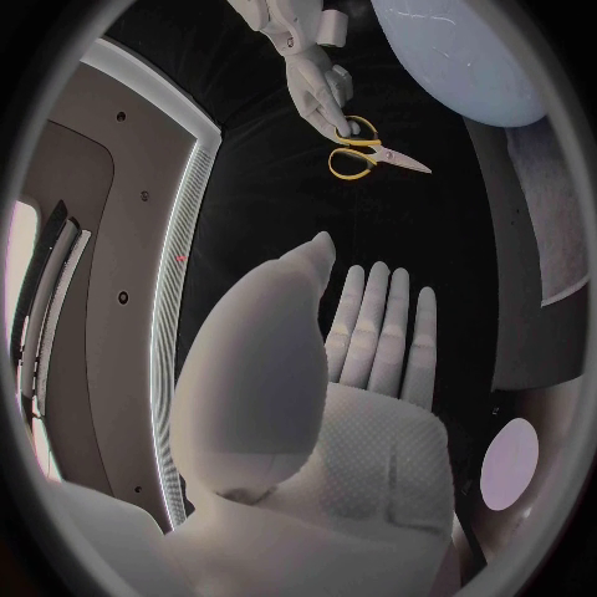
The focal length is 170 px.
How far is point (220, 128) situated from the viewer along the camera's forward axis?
43.70 inches

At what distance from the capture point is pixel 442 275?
0.438 metres

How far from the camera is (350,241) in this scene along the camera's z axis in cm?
60.4

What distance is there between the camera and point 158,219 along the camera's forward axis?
91.3 centimetres

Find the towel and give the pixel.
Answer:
(547, 185)

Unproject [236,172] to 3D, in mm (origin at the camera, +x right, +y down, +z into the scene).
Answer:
(-438, -701, 1005)

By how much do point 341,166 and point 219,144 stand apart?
1208 millimetres

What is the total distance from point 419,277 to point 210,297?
1.065 meters

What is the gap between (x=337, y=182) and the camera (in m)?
0.655

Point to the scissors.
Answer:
[363,156]

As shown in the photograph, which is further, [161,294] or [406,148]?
[161,294]

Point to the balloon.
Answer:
[470, 56]

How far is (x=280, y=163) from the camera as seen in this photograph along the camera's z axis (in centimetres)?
82.7

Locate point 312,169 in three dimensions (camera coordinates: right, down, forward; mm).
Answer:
(60, -494, 723)

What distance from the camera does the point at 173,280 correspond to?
3.520 ft

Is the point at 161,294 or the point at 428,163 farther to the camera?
the point at 161,294

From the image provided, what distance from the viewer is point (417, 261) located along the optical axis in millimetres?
484

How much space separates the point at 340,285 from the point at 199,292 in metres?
0.932

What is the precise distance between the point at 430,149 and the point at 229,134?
1.491m

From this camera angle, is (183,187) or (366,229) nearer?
(366,229)
